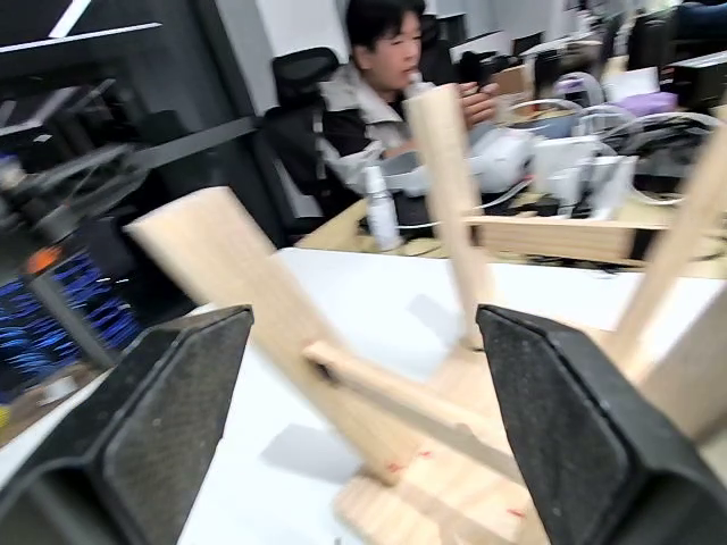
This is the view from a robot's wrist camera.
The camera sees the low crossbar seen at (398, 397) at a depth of 18 cm.
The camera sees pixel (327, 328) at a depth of 22 cm.
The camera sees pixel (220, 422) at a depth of 8 cm.
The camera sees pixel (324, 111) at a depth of 103 cm.
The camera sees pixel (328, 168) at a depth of 116 cm.
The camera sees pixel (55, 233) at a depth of 20 cm.
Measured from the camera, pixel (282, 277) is 20 cm away.
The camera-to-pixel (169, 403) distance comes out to 6 cm.
